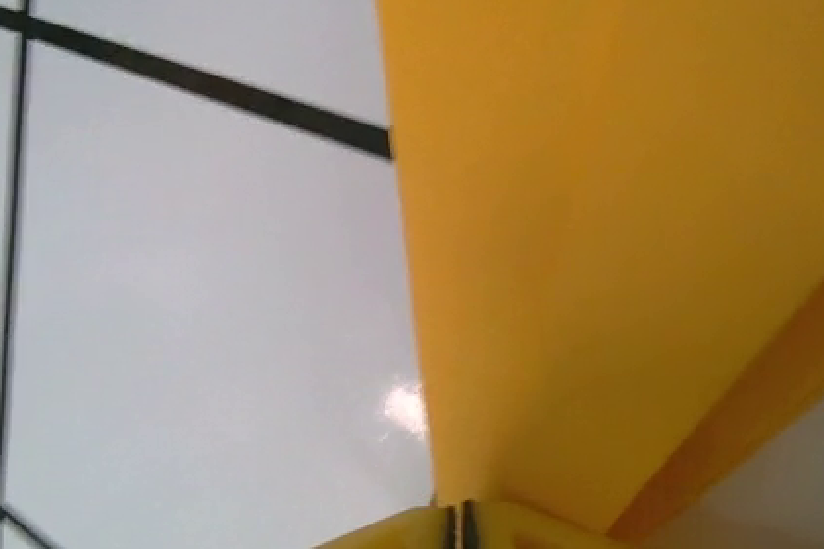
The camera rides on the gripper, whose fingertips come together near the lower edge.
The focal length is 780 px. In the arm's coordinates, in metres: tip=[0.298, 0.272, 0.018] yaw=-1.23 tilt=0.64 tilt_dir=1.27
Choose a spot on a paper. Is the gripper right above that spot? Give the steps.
Paper: pixel (701, 114)
Going straight down, the gripper lands at: (490, 522)
Gap right in the image ≈ 0.029 m
Gap up in the image ≈ 0.048 m
Image right, in the arm's axes = (cos(yaw), sin(yaw)) = (cos(-1.23), sin(-1.23)) = (0.334, -0.942)
Image up, in the arm's axes = (-sin(yaw), cos(yaw)) = (0.942, 0.334)
Move = gap right × image right + gap up × image up = 0.029 × (0.334, -0.942) + 0.048 × (0.942, 0.334) = (0.055, -0.011) m
New position = tip + move = (0.298, 0.272) + (0.055, -0.011) = (0.353, 0.261) m
Length of the move = √(0.055² + (-0.011)²) = 0.056 m
Lined up (within 0.02 m)? 0.056 ≥ 0.02, so no
